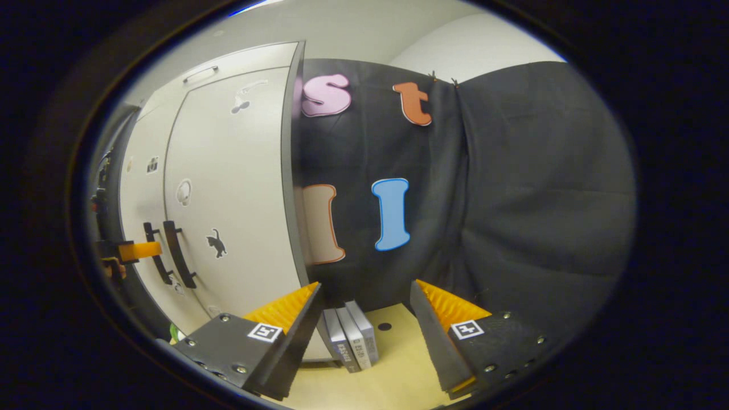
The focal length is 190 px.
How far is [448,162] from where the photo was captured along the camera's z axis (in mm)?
722

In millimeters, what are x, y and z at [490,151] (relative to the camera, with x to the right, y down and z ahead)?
(551, -290, 642)

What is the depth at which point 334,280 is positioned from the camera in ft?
2.17

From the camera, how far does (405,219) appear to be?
0.72 m

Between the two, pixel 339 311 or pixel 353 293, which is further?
pixel 353 293

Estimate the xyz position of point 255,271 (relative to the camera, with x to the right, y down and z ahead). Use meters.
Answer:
(-0.187, 0.119, 0.254)

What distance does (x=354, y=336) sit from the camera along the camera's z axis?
1.070 feet

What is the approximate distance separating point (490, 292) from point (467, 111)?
1033 mm

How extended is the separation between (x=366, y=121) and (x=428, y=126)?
0.970ft

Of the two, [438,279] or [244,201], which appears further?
[438,279]

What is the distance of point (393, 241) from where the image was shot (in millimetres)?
717

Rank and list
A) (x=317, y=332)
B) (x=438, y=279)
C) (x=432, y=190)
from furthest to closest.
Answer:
(x=438, y=279) > (x=432, y=190) > (x=317, y=332)

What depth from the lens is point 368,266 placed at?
70.1cm

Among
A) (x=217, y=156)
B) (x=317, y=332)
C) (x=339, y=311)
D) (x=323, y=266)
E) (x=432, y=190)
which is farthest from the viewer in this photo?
(x=432, y=190)

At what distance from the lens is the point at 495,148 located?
2.023ft

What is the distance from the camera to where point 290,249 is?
0.27 metres

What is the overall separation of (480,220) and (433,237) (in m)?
0.24

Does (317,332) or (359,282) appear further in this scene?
(359,282)

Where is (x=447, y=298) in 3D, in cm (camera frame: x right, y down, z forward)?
(5.8, 7.1, 10.7)

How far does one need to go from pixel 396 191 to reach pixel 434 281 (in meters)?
0.57

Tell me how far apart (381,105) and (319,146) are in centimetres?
32.2

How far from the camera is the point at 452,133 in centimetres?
72.0

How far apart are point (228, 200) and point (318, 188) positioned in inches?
14.64
